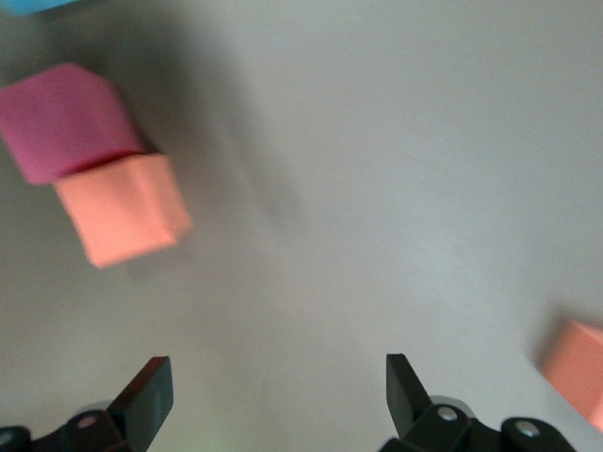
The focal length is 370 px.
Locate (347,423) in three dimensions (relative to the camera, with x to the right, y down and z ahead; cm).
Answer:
(4.2, 19.1, 35.4)

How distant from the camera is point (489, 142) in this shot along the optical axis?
286 millimetres

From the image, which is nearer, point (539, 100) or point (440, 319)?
point (539, 100)

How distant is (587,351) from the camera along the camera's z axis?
296 mm

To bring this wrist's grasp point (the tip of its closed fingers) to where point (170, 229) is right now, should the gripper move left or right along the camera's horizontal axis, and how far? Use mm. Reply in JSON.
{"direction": "left", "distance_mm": 83}

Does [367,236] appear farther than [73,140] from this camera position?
Yes

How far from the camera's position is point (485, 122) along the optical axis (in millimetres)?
282

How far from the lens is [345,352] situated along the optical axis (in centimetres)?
33.5

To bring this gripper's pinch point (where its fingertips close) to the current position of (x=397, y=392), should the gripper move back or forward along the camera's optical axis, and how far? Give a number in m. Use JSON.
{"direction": "back", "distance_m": 0.033}

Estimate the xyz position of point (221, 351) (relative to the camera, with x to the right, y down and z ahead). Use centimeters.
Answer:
(-7.6, 11.6, 33.9)

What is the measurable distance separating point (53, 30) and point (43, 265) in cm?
19.5

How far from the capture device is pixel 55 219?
1.022 ft

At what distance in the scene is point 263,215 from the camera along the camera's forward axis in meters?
0.306

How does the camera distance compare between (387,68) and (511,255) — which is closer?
(387,68)

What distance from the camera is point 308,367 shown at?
340mm

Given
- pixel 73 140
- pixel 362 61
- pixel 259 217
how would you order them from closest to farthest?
pixel 73 140 → pixel 362 61 → pixel 259 217

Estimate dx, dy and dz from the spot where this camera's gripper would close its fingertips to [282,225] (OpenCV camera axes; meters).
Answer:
(-0.007, -0.061, 0.143)

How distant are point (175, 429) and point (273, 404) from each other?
104 mm

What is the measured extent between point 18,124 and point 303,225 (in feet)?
0.682

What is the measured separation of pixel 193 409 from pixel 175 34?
33.4cm

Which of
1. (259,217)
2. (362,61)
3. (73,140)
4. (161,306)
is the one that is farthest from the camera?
(161,306)

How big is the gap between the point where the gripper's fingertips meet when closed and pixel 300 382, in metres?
0.201

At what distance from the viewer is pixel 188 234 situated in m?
0.312

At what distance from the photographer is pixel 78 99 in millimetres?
231

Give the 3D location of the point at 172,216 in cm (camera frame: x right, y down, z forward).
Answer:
(-9.9, -0.9, 27.4)

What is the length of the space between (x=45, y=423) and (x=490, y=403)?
17.30 inches

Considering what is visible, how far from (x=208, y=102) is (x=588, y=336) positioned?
364mm
